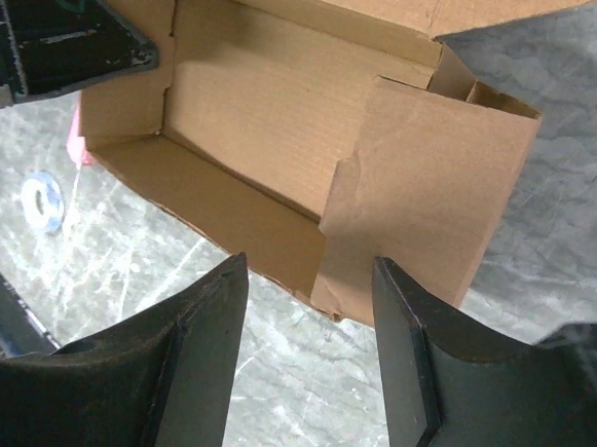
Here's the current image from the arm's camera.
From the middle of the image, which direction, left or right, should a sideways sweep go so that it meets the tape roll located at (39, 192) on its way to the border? left
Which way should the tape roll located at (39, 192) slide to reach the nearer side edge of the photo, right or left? left
